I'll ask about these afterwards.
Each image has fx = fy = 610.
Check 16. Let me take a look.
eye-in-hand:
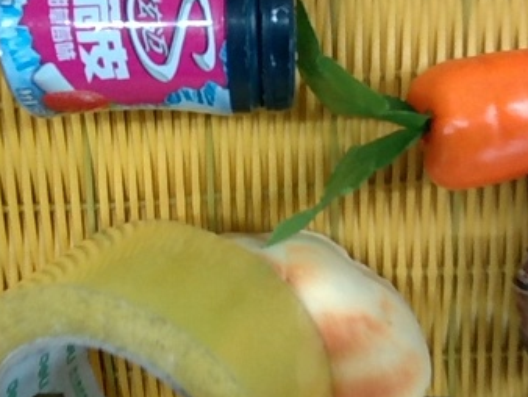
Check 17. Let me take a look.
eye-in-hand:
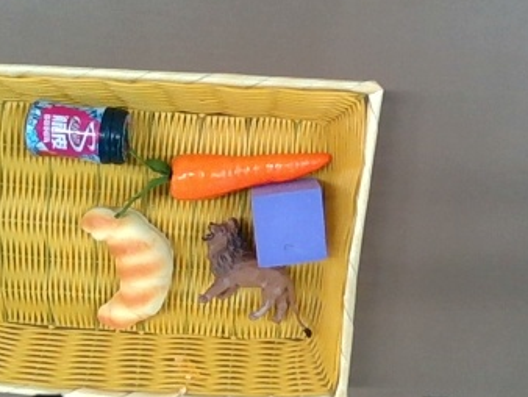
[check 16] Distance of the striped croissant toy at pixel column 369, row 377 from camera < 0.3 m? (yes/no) yes
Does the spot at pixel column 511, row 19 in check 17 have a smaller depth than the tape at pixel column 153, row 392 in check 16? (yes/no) no
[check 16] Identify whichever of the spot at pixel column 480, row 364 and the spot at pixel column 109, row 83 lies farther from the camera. the spot at pixel column 480, row 364
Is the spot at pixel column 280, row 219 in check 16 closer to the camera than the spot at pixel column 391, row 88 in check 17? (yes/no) yes
